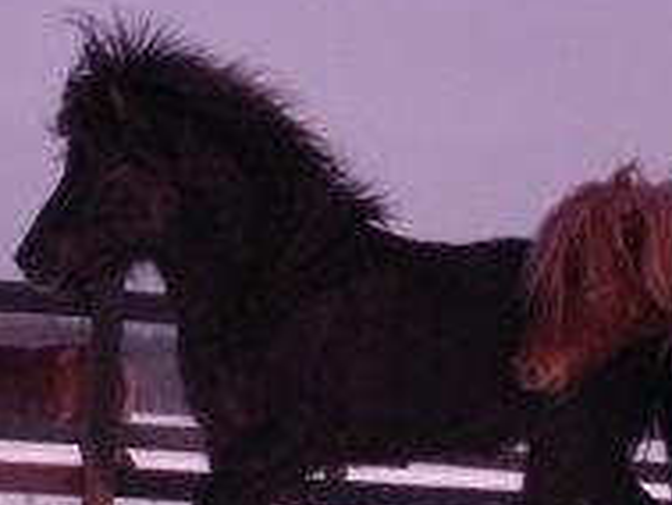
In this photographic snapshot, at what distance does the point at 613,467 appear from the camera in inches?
295

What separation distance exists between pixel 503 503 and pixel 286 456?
6.03 ft

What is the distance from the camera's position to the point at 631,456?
298 inches

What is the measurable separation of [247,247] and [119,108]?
0.62 m

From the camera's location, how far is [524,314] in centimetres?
727

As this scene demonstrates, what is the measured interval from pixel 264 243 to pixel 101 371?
1.24m

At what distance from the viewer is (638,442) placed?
7544 mm

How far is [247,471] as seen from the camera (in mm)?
6957

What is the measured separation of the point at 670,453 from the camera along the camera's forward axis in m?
7.53

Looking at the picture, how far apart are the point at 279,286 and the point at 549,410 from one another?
39.6 inches

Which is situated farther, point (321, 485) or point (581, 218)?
point (321, 485)

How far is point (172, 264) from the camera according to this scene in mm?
7293

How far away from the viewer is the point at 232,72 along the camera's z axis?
24.9 feet

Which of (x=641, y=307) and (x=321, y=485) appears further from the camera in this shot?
(x=321, y=485)

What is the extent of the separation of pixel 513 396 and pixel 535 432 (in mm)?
157

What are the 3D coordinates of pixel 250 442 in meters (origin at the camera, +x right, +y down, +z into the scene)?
(-0.28, 0.62, 7.02)

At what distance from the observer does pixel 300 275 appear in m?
7.21

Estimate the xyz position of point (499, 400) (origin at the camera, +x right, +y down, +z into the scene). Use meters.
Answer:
(0.55, 0.50, 7.23)

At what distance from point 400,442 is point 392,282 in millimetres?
541

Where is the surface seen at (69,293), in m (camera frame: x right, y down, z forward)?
(-0.94, 0.15, 7.84)
